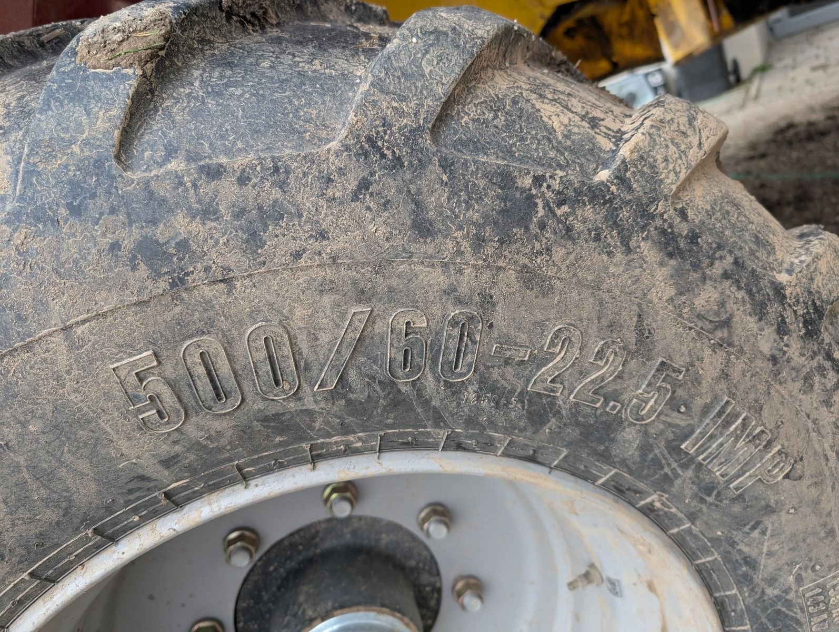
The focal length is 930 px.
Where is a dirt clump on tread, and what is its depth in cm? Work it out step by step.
Position in the image: (126, 40)
Opposite edges: (77, 55), (171, 27)
Span in the image = sqrt((171 - 77)**2 + (55 - 27)**2) = 98 px
Actual span ~ 7.3 cm
Depth = focal length * actual span / span in the image = 930 * 7.3 / 98 = 69.3 cm
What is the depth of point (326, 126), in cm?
69.8
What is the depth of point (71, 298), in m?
0.656
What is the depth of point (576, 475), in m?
0.797
